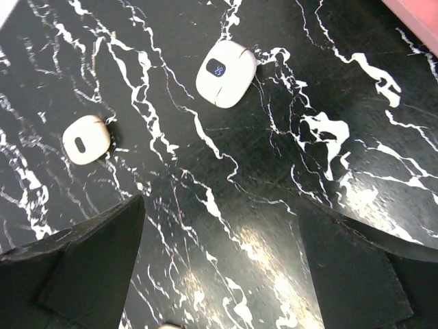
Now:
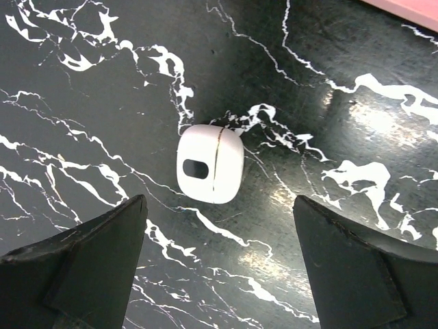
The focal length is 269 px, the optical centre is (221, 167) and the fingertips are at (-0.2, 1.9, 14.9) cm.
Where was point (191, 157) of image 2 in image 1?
[216, 58]
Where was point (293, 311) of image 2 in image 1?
[229, 232]
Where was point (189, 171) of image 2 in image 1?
[210, 68]
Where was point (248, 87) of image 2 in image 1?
[279, 32]
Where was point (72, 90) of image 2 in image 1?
out of view
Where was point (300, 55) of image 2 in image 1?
[323, 23]
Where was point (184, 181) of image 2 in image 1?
[202, 76]
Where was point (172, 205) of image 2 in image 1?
[179, 103]
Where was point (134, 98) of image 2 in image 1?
[194, 10]
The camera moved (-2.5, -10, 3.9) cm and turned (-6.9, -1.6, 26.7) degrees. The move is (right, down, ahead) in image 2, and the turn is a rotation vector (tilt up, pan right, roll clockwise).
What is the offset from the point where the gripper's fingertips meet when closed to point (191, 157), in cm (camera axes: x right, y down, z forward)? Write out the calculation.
In image 1: (216, 58)
Lens distortion: small
With the camera's turn undone = (216, 58) rotated by (6.9, 1.6, -26.7) degrees = (164, 33)
Disparity in y = 33 - 157 = -124 px
Pixels from centre = 33 - 167 = -134 px
Depth = (focal length * move down - pixels from centre * move ahead) / disparity = (269 * (-10) - (-134) * 3.9) / (-124) = (-2690 - (-522.6)) / (-124) = -2167.4 / (-124) = 17.5 cm
Right of the camera = (x - centre x) * depth / focal length = (191 - 221) * 17.5 / 269 = -2.0 cm
Down from the camera = (y - centre y) * depth / focal length = (157 - 167) * 17.5 / 269 = -0.7 cm
From the fingertips = (right, down, depth) - fingertips = (-2.0, -0.7, 17.5) - (-0.2, 1.9, 14.9) = (-1.8, -2.6, 2.6) cm
Between the fingers? no
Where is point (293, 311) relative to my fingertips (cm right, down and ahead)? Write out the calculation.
In image 1: (229, 232)
Lens distortion: small
With the camera's turn undone = (229, 232) rotated by (6.9, 1.6, -26.7) degrees = (257, 188)
Disparity in y = 188 - 311 = -123 px
Pixels from centre = 188 - 167 = 21 px
Depth = (focal length * move down - pixels from centre * move ahead) / disparity = (269 * (-10) - 21 * 3.9) / (-123) = (-2690 - 81.9) / (-123) = -2771.9 / (-123) = 22.5 cm
Right of the camera: about 6.0 cm
Down from the camera: about 12.2 cm
From the fingertips = (right, down, depth) - fingertips = (6.0, 12.2, 22.5) - (-0.2, 1.9, 14.9) = (6.2, 10.3, 7.6) cm
Between the fingers? no
